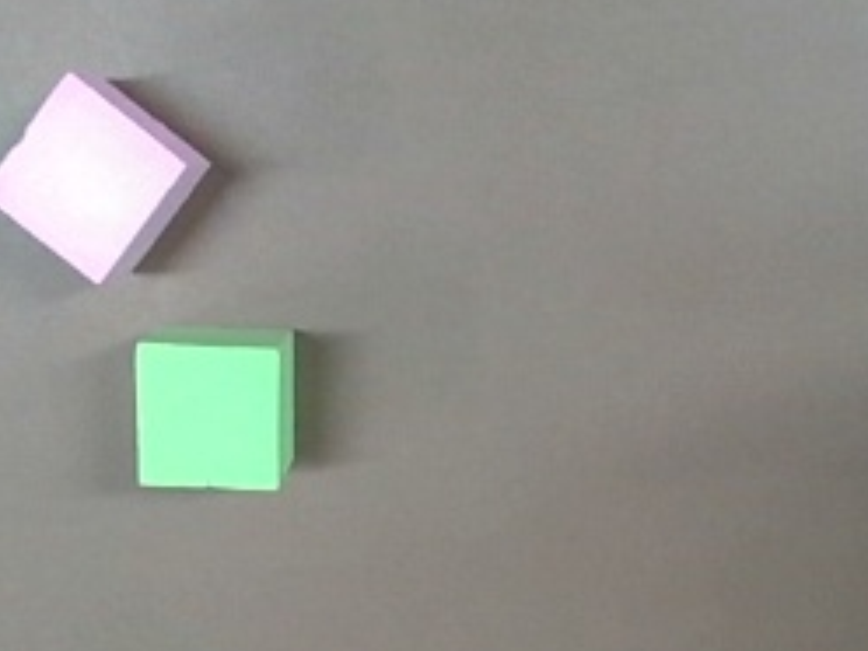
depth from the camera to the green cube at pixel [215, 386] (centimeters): 55.7
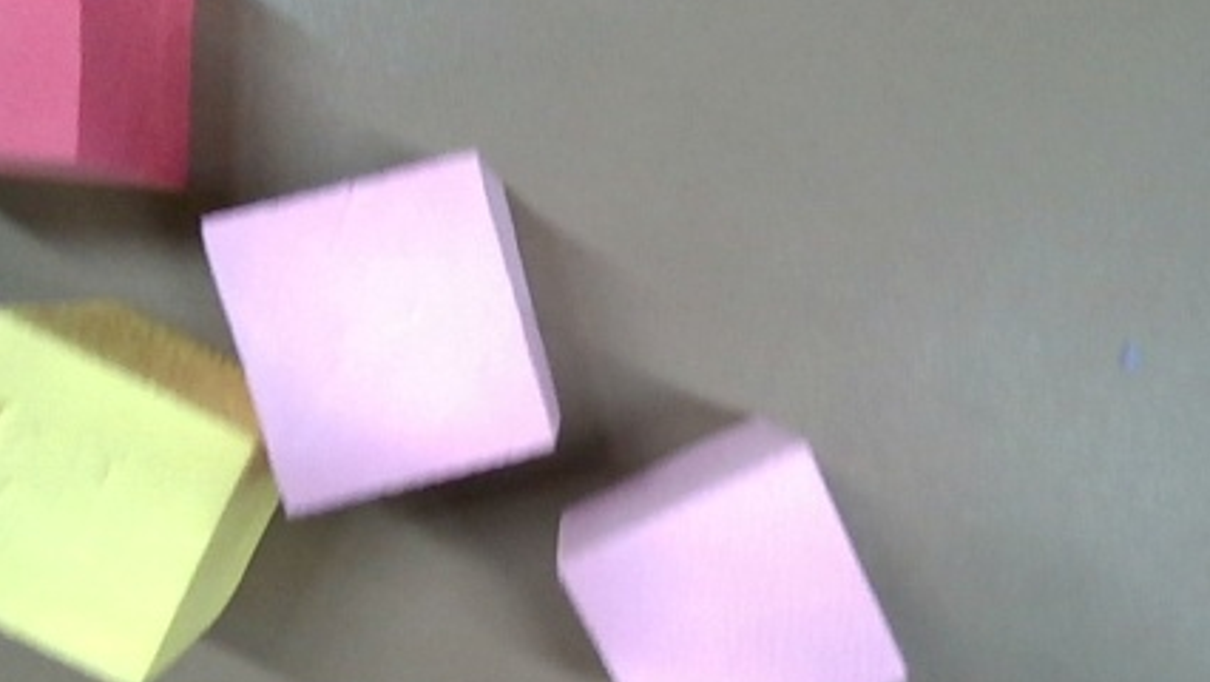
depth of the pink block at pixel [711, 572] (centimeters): 23.8
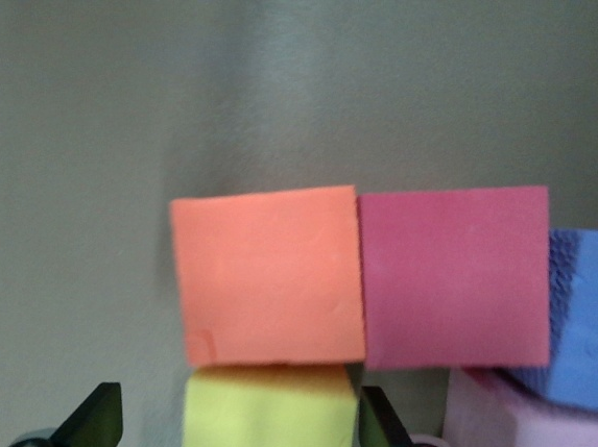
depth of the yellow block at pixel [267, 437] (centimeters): 13.9
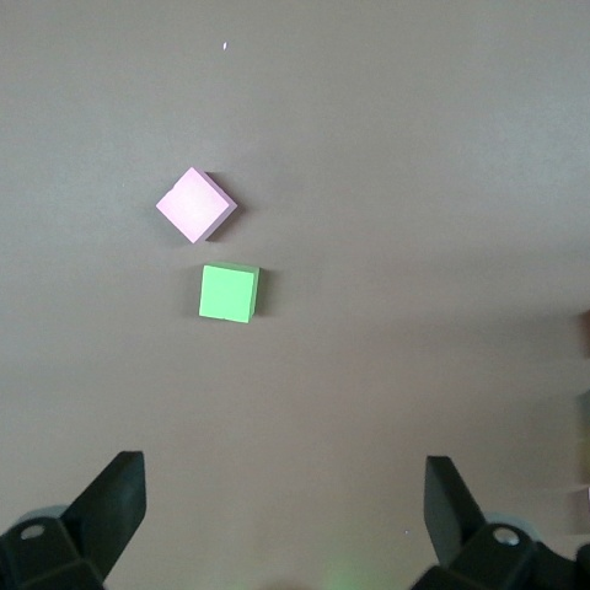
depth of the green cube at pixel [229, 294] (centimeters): 55.6
